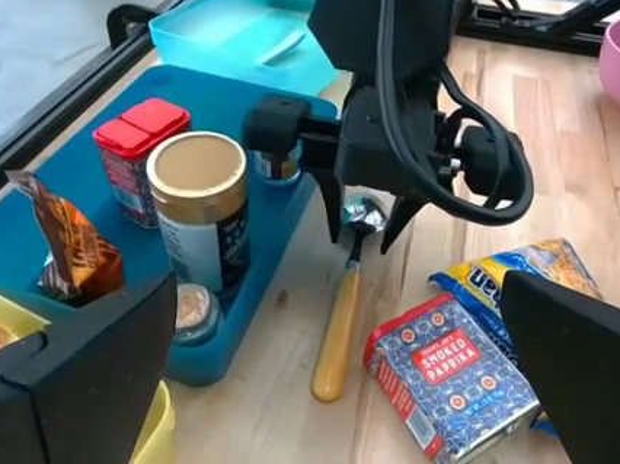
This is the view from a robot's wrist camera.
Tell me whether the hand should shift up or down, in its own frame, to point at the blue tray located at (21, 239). down
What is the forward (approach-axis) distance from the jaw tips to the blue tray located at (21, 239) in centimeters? 21.5
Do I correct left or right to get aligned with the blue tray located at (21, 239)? left
